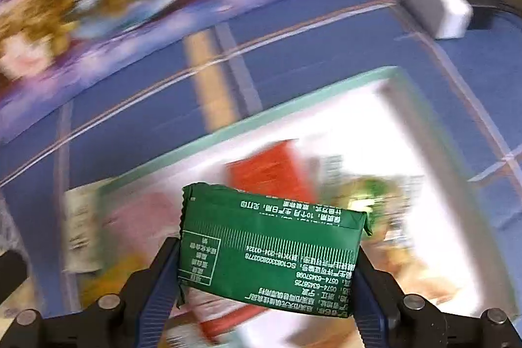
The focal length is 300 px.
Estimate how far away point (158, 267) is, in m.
0.091
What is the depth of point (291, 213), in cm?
10.5
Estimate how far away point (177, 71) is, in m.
0.323
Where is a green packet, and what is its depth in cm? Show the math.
Position in the image: (267, 251)
Opposite edges: (259, 305), (279, 198)
Span in pixels = √((279 − 259)² + (305 − 198)²) = 109 px
True span ≈ 3.9 cm
Depth = focal length × true span ÷ span in pixels = 300 × 3.9 ÷ 109 = 10.7 cm
